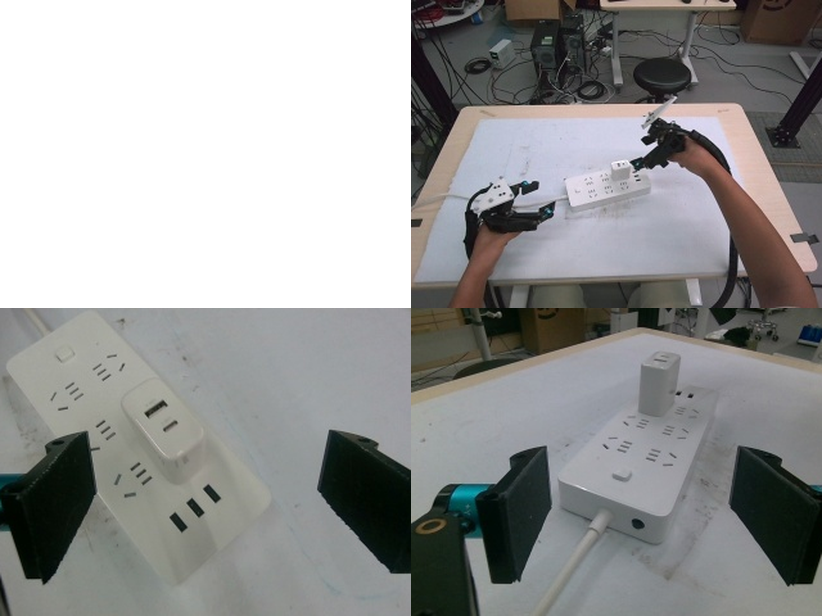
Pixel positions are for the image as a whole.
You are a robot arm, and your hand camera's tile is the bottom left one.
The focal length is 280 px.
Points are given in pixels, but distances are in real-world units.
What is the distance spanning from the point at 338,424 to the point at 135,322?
203 mm

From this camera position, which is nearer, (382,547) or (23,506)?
(23,506)

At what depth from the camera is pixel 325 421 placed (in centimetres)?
23.3

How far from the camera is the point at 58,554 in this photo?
7.7cm

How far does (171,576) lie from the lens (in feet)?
0.54

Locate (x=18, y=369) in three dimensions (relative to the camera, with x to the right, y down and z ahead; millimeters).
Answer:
(-146, -72, 206)

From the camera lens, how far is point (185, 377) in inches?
9.54

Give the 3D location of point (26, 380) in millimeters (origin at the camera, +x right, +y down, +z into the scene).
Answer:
(-137, -63, 203)

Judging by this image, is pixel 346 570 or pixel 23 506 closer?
pixel 23 506

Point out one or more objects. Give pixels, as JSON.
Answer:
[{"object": "charger", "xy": [166, 437]}]

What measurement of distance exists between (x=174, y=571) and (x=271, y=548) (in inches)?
2.91

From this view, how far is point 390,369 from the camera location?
25.1cm

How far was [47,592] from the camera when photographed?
0.604 feet

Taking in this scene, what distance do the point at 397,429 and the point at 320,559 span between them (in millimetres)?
123

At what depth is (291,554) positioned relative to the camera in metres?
0.20

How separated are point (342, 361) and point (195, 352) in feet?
0.42

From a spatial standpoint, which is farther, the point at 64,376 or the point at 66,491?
the point at 64,376

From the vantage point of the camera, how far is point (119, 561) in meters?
0.19
